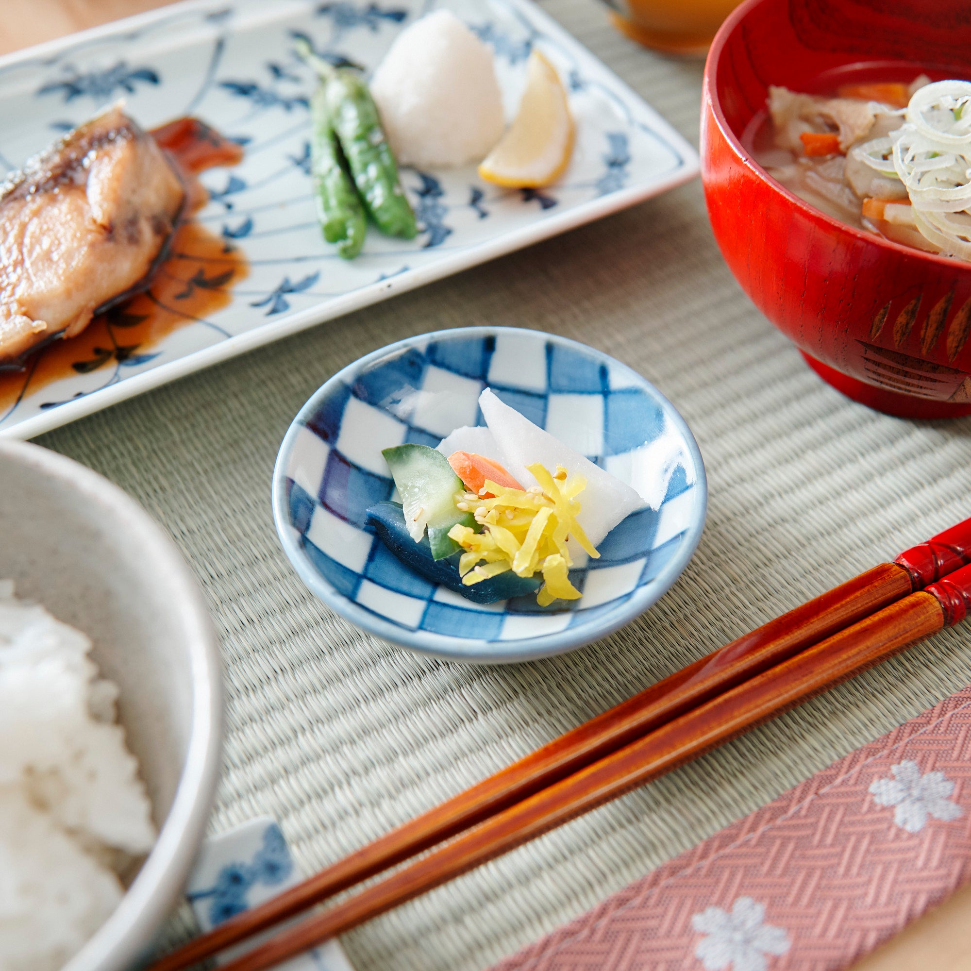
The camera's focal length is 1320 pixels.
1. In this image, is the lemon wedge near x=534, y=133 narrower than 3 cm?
yes
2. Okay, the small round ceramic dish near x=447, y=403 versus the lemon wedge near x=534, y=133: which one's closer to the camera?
small round ceramic dish
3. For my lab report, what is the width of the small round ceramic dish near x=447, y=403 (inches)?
3.8
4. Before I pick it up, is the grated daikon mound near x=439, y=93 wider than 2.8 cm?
yes
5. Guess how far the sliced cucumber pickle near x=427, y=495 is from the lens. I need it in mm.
287
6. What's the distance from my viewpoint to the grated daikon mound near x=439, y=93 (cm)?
37.9
